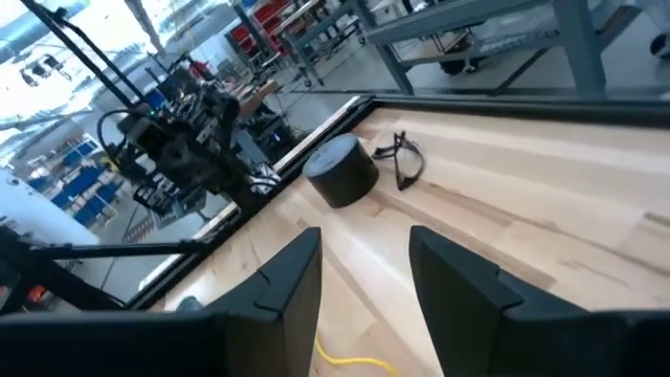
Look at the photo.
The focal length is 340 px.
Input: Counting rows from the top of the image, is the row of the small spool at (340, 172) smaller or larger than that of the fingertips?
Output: smaller
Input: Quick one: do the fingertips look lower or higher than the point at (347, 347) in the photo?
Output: higher
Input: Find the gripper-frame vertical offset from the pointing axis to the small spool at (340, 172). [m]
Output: 0.11 metres down
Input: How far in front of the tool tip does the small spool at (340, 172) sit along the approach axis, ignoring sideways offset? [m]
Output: around 0.39 metres
